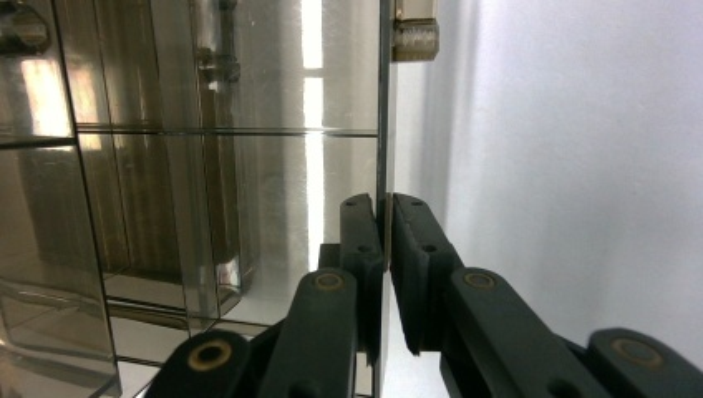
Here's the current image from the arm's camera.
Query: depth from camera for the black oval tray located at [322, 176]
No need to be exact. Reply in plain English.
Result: I can't tell, because I don't see any black oval tray.
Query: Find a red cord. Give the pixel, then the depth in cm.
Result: This image doesn't seem to have a red cord in it.
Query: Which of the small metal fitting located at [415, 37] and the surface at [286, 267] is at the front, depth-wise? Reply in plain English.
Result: The small metal fitting located at [415, 37] sits closer.
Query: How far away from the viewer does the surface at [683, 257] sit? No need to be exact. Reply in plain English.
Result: It's about 13 centimetres away.
